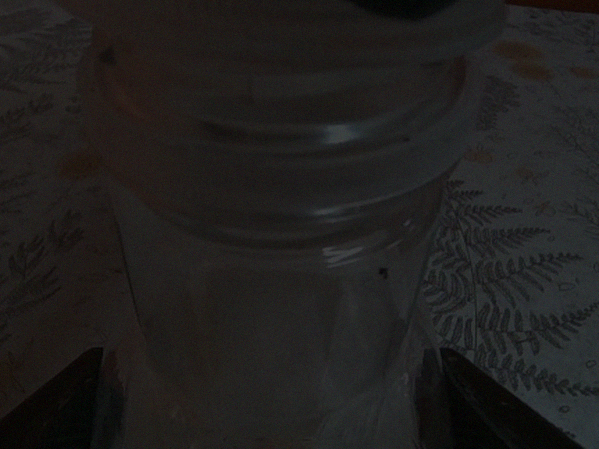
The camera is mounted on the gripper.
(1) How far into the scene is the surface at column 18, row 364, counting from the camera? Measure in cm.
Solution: 19.8 centimetres
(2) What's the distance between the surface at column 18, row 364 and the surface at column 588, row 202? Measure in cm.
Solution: 27.8 centimetres
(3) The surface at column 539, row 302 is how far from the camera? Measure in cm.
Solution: 23.5 centimetres
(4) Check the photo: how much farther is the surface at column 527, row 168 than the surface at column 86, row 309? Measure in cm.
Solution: 9.3 centimetres
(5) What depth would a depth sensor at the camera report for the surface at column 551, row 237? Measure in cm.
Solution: 26.8 centimetres
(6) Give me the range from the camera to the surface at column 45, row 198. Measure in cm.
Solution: 27.4 centimetres
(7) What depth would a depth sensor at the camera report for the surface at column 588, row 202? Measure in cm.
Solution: 29.0 centimetres
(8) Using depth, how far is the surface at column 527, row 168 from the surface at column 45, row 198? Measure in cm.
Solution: 26.4 centimetres
